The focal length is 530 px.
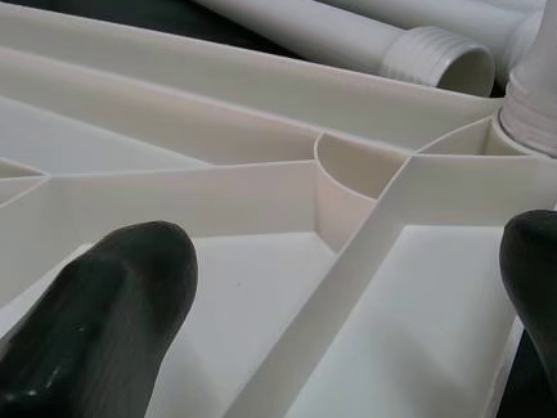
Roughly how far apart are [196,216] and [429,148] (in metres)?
0.088

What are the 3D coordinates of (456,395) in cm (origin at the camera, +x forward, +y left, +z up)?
(13.6, -4.7, -4.9)

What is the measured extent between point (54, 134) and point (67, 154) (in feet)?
0.084

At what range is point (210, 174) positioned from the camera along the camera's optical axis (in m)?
0.181

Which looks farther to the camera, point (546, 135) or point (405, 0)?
point (405, 0)

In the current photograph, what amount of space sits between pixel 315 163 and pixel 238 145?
63mm

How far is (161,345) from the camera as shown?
91mm

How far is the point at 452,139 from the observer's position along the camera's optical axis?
0.194 meters

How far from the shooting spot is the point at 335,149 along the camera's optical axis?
202 mm

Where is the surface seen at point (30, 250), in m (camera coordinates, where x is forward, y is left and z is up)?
(0.179, 0.083, -0.014)

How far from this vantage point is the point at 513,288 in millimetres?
95

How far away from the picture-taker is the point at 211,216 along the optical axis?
19.0cm

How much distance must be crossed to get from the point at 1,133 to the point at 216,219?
15.7cm

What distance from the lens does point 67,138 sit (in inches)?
10.67

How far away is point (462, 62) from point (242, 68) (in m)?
0.108

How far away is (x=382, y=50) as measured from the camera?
249 millimetres

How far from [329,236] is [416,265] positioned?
32 mm

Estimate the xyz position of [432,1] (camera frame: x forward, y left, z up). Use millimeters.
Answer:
(316, -96, 128)

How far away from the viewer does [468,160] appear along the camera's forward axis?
17.6cm

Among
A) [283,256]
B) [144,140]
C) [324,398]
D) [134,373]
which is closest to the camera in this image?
[134,373]

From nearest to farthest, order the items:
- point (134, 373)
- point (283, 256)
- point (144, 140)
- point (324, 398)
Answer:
1. point (134, 373)
2. point (324, 398)
3. point (283, 256)
4. point (144, 140)

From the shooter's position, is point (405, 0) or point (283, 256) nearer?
point (283, 256)

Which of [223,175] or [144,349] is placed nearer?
[144,349]
